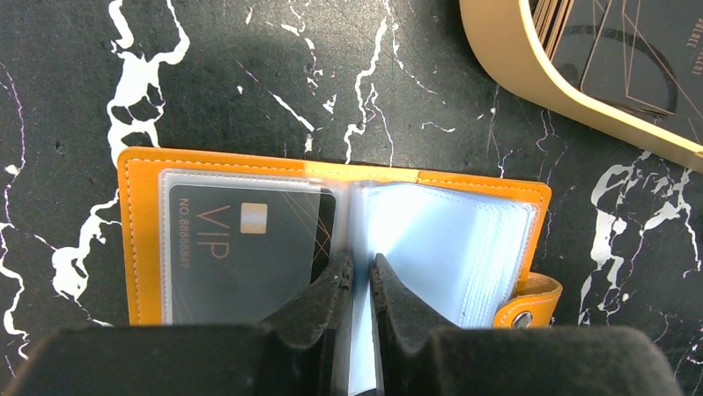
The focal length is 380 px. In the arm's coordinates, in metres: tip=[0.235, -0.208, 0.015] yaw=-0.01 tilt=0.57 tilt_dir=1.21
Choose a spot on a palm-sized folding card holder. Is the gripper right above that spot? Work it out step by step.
Palm-sized folding card holder: pixel (352, 212)
Spot straight below the gripper: (358, 256)
Gap right in the picture ≈ -0.004 m
Gap up in the picture ≈ 0.022 m
Picture right, in the arm's axes = (cos(yaw), sin(yaw)) = (cos(-0.01), sin(-0.01)) = (1.000, -0.010)
Picture up, in the arm's axes = (-sin(yaw), cos(yaw)) = (0.010, 1.000)
Move = gap right · picture right + gap up · picture up = -0.004 · (1.000, -0.010) + 0.022 · (0.010, 1.000) = (-0.004, 0.022) m
Goal = tip + move = (0.235, -0.208) + (-0.004, 0.022) = (0.231, -0.186) m
Length of the move = √((-0.004)² + 0.022²) = 0.022 m
Lined up (within 0.02 m)? 0.022 ≥ 0.02, so no
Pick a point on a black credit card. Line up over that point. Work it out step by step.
Black credit card: pixel (238, 257)
Spot straight below the gripper: (358, 256)
Gap right in the picture ≈ -0.044 m
Gap up in the picture ≈ 0.009 m
Picture right, in the arm's axes = (cos(yaw), sin(yaw)) = (cos(-0.01), sin(-0.01)) = (1.000, -0.010)
Picture up, in the arm's axes = (-sin(yaw), cos(yaw)) = (0.010, 1.000)
Move = gap right · picture right + gap up · picture up = -0.044 · (1.000, -0.010) + 0.009 · (0.010, 1.000) = (-0.044, 0.009) m
Goal = tip + move = (0.235, -0.208) + (-0.044, 0.009) = (0.191, -0.199) m
Length of the move = √((-0.044)² + 0.009²) = 0.045 m
Already lined up (within 0.02 m)? 0.045 ≥ 0.02, so no
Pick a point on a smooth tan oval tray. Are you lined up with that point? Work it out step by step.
Smooth tan oval tray: pixel (529, 62)
Spot straight below the gripper: (358, 256)
Gap right in the picture ≈ 0.036 m
Gap up in the picture ≈ 0.071 m
Picture right, in the arm's axes = (cos(yaw), sin(yaw)) = (cos(-0.01), sin(-0.01)) = (1.000, -0.010)
Picture up, in the arm's axes = (-sin(yaw), cos(yaw)) = (0.010, 1.000)
Move = gap right · picture right + gap up · picture up = 0.036 · (1.000, -0.010) + 0.071 · (0.010, 1.000) = (0.037, 0.071) m
Goal = tip + move = (0.235, -0.208) + (0.037, 0.071) = (0.272, -0.137) m
Length of the move = √(0.037² + 0.071²) = 0.080 m
Lined up (within 0.02 m)? 0.080 ≥ 0.02, so no
